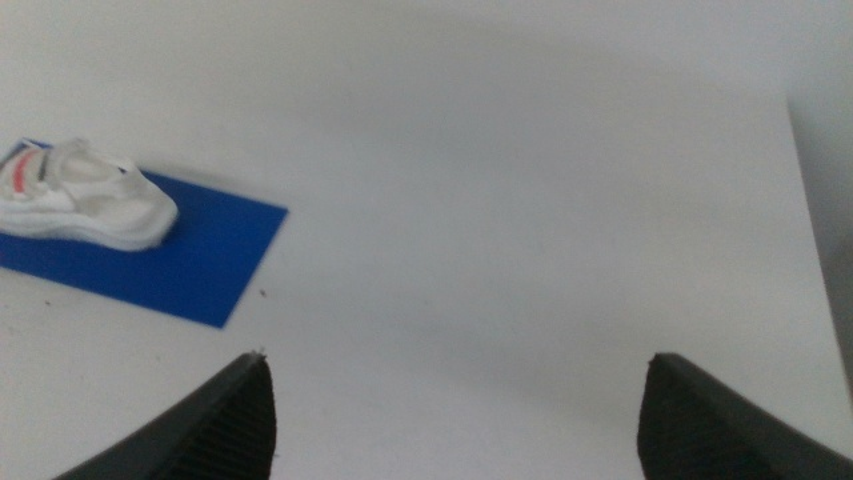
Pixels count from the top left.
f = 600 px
Input: Is the fingertip distance to the shoe at (80, 200) shorter than 5 inches? (yes/no)
Output: no
